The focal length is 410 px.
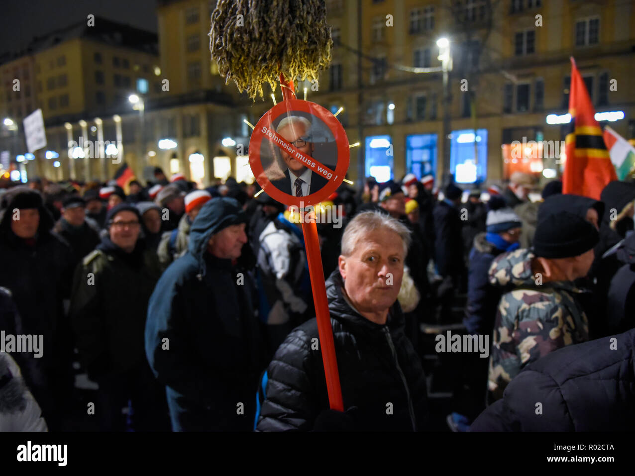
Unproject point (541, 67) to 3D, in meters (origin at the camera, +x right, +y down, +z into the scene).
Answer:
(14.17, -10.78, 26.35)

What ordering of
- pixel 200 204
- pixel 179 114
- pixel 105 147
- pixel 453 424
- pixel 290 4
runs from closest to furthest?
pixel 290 4
pixel 453 424
pixel 200 204
pixel 105 147
pixel 179 114

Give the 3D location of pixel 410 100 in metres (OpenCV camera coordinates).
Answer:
(6.94, -10.22, 30.91)

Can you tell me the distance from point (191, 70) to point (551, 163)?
29400mm

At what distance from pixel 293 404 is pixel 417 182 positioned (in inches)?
271

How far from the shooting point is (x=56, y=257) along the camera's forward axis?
3.81 meters

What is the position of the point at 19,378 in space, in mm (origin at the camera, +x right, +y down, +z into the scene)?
(-1023, 484, 1419)

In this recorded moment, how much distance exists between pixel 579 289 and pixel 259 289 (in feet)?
7.83

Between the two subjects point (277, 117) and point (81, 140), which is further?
point (81, 140)

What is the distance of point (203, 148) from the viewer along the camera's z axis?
3480 centimetres

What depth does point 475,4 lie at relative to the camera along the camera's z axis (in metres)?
28.0

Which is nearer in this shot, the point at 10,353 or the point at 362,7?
the point at 10,353

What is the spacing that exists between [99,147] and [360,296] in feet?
17.8

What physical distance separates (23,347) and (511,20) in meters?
32.2

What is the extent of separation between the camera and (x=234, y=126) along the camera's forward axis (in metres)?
36.7

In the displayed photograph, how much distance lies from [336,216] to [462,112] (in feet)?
90.8

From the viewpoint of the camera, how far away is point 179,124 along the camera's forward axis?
3610cm

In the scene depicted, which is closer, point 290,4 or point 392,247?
point 290,4

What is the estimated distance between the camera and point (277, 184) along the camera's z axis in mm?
1257

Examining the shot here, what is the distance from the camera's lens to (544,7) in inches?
1014

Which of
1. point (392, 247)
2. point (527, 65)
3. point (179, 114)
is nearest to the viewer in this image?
point (392, 247)

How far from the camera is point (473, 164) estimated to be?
1090 inches

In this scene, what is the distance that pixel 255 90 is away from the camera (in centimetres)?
132
